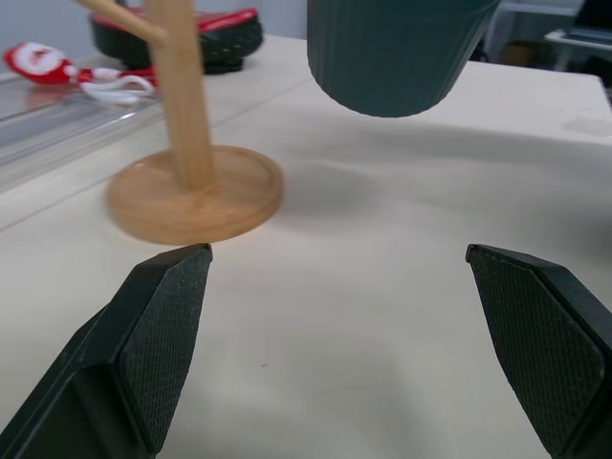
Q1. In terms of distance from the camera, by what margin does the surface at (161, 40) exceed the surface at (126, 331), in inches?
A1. 6.6 inches

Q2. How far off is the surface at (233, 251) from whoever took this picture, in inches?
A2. 9.8 inches

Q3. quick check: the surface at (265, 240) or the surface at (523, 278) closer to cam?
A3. The surface at (523, 278)

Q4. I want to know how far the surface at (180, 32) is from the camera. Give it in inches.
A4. 9.1 inches

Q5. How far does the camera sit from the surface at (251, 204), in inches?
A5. 10.9 inches

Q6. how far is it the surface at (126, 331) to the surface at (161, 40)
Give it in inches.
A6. 8.7 inches

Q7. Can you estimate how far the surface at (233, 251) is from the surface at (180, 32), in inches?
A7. 5.6 inches

